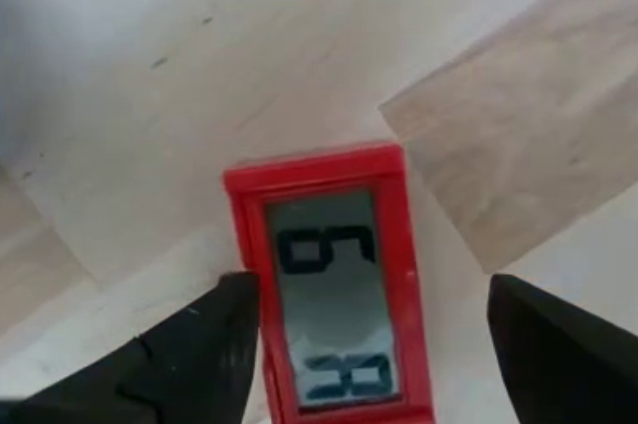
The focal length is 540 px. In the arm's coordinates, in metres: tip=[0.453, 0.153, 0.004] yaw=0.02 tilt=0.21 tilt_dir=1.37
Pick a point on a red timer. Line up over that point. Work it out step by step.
Red timer: pixel (321, 219)
Spot straight below the gripper: (375, 294)
Offset right in the picture ≈ -0.011 m
Offset up in the picture ≈ 0.016 m
Picture right, in the arm's axes = (cos(yaw), sin(yaw)) = (cos(0.02), sin(0.02)) = (1.000, 0.020)
Picture up, in the arm's axes = (-sin(yaw), cos(yaw)) = (-0.020, 1.000)
Move = offset right × picture right + offset up × picture up = -0.011 × (1.000, 0.020) + 0.016 × (-0.020, 1.000) = (-0.011, 0.016) m
New position = tip + move = (0.453, 0.153) + (-0.011, 0.016) = (0.442, 0.169) m
Length of the move = √((-0.011)² + 0.016²) = 0.019 m
Lined up before the move (within 0.02 m)? 0.019 < 0.02, so yes
